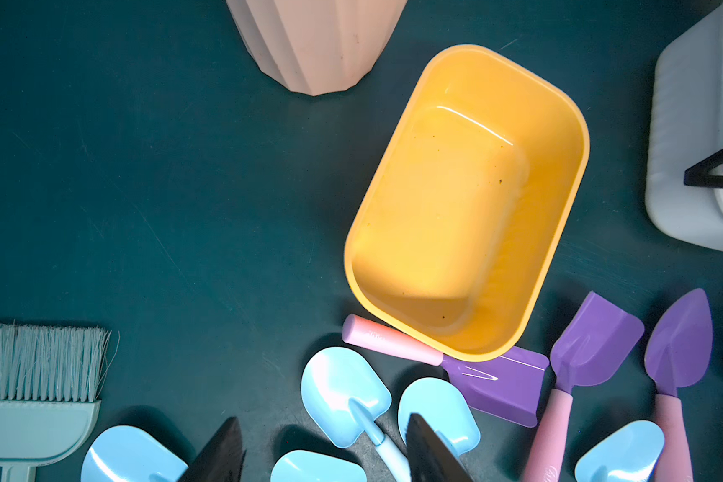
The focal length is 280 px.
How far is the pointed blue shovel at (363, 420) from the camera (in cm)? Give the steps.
Real span ≈ 6.6 cm
Endpoints: (335, 444), (391, 399)
Apparent span = √((391 − 335)² + (444 − 399)²) = 72 px
Distance = focal length × real span ÷ apparent span = 280 × 6.6 ÷ 72 = 25.7 cm
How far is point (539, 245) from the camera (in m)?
0.250
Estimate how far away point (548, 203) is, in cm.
26.0
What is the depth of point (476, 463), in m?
0.282
